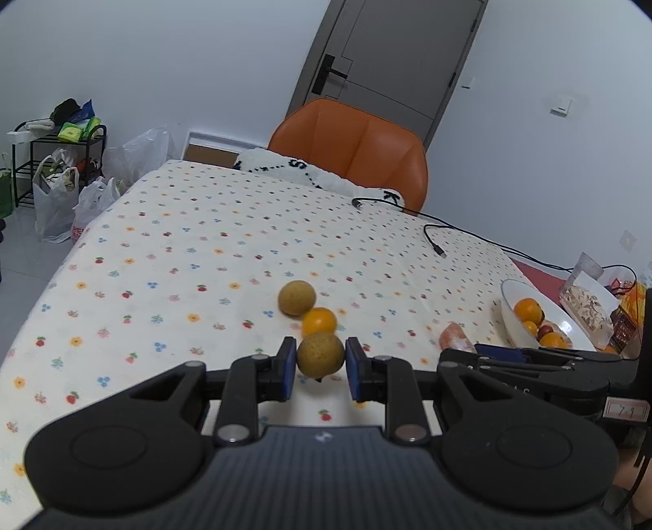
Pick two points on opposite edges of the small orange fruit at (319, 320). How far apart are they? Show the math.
True span ≈ 2.4 cm
Edge pixels: (302, 323), (336, 318)
Span in the image = √((336 − 302)² + (323 − 318)²) = 34 px
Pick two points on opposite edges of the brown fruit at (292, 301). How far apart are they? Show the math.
True span ≈ 2.8 cm
Edge pixels: (282, 312), (310, 284)
Span in the image = √((310 − 282)² + (312 − 284)²) = 40 px
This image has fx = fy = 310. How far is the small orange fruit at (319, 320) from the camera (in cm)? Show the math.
Distance = focal length × true span / span in the image = 310 × 2.4 / 34 = 21.9 cm
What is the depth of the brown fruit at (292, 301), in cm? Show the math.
Distance = focal length × true span / span in the image = 310 × 2.8 / 40 = 21.7 cm
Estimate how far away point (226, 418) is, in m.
0.066
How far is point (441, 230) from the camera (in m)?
0.579
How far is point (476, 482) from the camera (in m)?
0.041
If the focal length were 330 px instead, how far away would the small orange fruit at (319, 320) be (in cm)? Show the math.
Distance = focal length × true span / span in the image = 330 × 2.4 / 34 = 23.3 cm
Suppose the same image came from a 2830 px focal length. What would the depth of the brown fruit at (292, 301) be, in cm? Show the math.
Distance = focal length × true span / span in the image = 2830 × 2.8 / 40 = 198.1 cm
